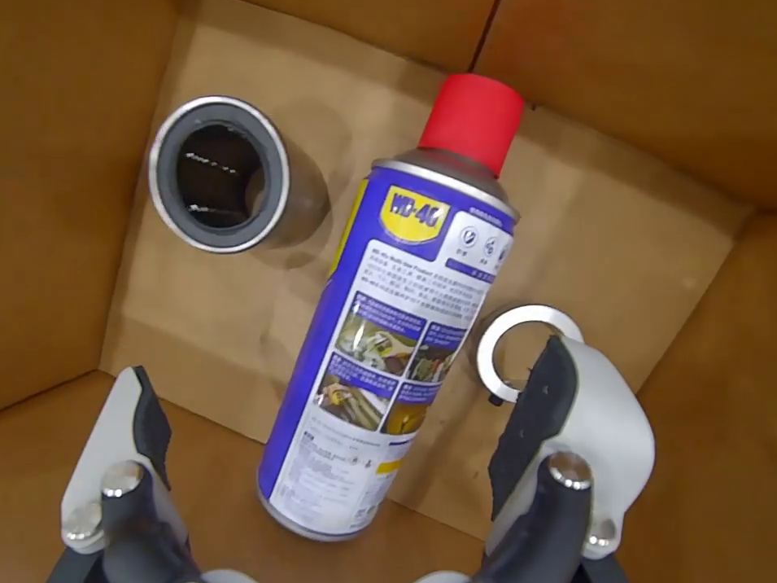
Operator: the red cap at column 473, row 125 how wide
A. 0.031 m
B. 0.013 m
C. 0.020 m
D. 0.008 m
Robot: A.
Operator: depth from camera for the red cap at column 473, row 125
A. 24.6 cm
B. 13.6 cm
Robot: B.
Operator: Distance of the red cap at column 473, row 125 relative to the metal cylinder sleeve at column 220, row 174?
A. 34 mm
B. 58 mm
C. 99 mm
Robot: C.
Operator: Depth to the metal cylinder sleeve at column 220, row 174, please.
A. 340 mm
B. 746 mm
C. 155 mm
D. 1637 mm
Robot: C.
